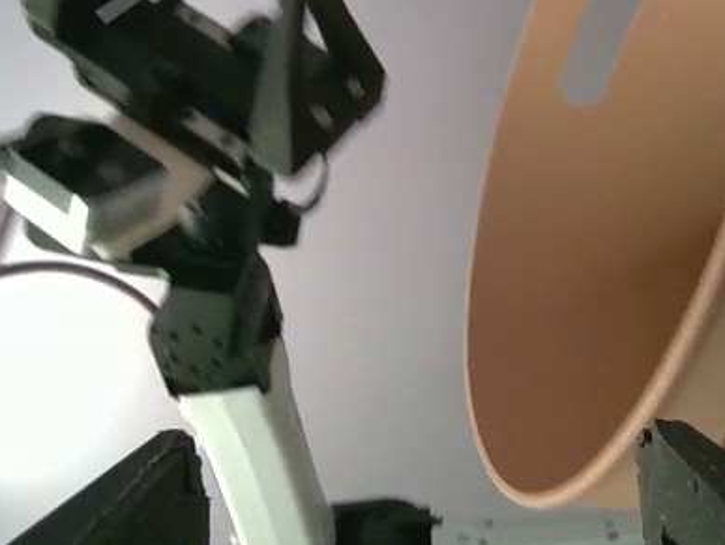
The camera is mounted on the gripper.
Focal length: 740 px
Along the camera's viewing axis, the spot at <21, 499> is 0.851 m out.
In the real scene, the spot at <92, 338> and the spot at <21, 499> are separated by 0.207 m, point to point.
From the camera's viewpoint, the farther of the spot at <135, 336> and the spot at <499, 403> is the spot at <135, 336>.
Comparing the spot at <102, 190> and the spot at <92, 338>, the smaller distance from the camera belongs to the spot at <102, 190>.
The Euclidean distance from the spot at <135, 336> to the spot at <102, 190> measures 0.564 m.
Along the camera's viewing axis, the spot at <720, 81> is 0.284 m out.
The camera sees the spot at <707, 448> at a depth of 0.081 m.
